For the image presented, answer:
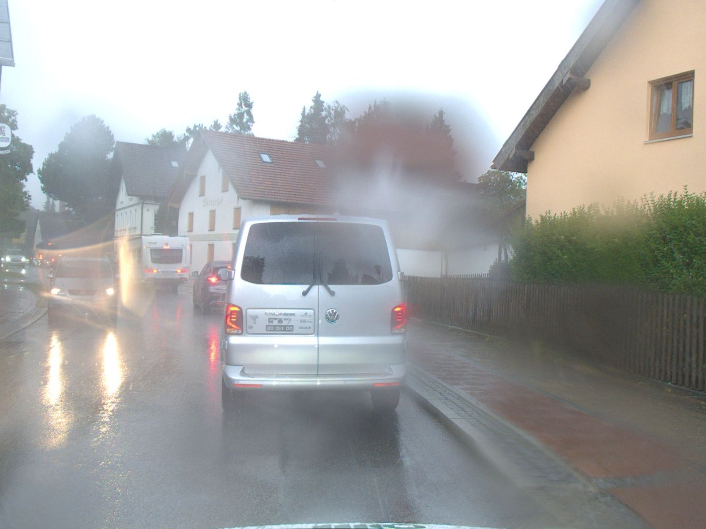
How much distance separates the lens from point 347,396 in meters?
6.57

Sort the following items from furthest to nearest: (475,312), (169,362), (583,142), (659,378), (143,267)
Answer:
1. (143,267)
2. (583,142)
3. (475,312)
4. (659,378)
5. (169,362)

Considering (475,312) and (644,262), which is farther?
(475,312)

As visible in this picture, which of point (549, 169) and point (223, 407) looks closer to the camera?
point (223, 407)

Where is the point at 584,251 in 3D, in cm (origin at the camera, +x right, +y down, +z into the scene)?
(348, -19, 1079)

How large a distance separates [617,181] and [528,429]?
412 inches

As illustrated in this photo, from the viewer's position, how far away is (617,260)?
9836mm

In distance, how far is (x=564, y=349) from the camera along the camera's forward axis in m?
10.9

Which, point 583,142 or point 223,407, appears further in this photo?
point 583,142

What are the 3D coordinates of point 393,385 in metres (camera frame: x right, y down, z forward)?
(0.38, 1.07, 6.65)

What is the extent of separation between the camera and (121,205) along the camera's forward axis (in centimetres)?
7303

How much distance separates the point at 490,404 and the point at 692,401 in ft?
7.63

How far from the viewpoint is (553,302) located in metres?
11.4

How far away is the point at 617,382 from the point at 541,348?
2433 millimetres

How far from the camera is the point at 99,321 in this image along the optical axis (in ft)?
63.3

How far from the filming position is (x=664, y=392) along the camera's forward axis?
821 centimetres

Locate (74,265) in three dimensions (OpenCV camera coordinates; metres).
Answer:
(-7.51, 0.03, 19.01)

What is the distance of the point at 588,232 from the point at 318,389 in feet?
18.7

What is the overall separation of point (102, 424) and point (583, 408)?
4687 mm

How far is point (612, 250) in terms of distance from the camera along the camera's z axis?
982cm

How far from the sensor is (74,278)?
19084mm

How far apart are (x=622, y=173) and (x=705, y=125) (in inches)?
80.5

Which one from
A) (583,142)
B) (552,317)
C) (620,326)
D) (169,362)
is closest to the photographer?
(169,362)
